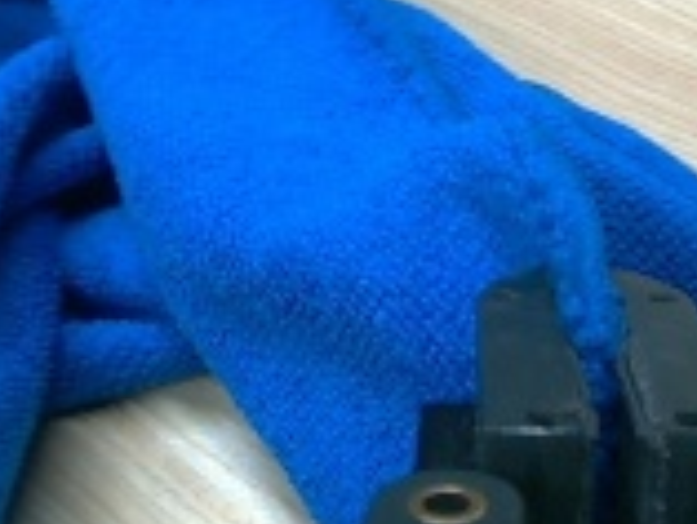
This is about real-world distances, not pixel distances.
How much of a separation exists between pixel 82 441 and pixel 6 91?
0.068 meters

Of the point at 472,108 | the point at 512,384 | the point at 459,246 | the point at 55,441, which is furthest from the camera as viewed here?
the point at 55,441

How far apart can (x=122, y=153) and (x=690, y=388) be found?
117 mm

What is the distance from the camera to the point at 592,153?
0.425 ft

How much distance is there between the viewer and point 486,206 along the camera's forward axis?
0.119 meters

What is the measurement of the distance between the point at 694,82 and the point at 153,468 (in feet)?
0.414

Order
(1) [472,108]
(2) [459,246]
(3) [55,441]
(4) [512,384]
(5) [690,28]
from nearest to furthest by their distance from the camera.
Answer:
(4) [512,384]
(2) [459,246]
(1) [472,108]
(3) [55,441]
(5) [690,28]

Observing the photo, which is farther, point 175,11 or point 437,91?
point 175,11

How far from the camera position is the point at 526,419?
76 mm

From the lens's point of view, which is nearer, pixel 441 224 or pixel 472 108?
pixel 441 224

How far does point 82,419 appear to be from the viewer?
17.7 centimetres

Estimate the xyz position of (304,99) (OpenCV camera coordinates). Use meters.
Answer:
(-0.007, -0.027, 0.164)

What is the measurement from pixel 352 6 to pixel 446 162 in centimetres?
5.8

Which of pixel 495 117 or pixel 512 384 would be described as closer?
pixel 512 384

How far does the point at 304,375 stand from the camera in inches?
5.20

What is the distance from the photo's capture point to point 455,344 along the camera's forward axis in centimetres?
11.2

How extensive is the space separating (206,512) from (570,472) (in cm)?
9.6

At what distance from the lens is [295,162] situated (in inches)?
5.83

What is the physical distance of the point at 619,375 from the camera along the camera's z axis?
0.086m

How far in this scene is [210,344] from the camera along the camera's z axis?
0.148 m

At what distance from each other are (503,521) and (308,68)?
0.378ft

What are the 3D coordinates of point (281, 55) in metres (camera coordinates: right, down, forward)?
(-0.011, -0.036, 0.172)

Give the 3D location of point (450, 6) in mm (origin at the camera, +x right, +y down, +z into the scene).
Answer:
(24, -59, 223)
